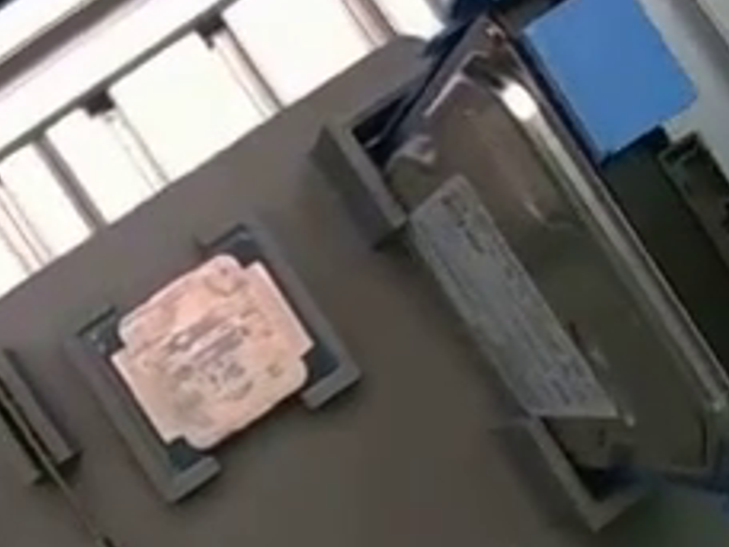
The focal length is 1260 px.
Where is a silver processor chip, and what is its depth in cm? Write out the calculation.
Pixel: (212, 356)
Endpoints: (139, 402), (285, 304)
Apparent size = sqrt((285 - 139)^2 + (402 - 304)^2) = 176 px
Actual size: about 4.8 cm
Depth = focal length * actual size / apparent size = 1260 * 4.8 / 176 = 34.4 cm
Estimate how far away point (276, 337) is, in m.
0.346
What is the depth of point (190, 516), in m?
0.358
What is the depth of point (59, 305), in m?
0.357
